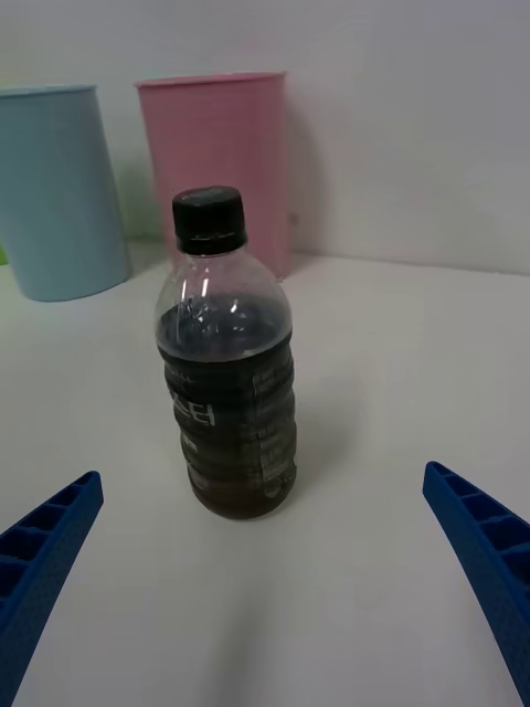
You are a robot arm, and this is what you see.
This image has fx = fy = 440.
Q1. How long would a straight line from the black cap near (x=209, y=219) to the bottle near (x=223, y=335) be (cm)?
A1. 4.9

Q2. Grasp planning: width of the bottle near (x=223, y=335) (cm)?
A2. 6.1

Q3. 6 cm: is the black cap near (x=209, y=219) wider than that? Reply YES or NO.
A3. NO

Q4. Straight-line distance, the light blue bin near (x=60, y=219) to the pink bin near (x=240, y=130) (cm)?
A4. 22.4

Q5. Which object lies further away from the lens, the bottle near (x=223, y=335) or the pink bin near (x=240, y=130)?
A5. pink bin

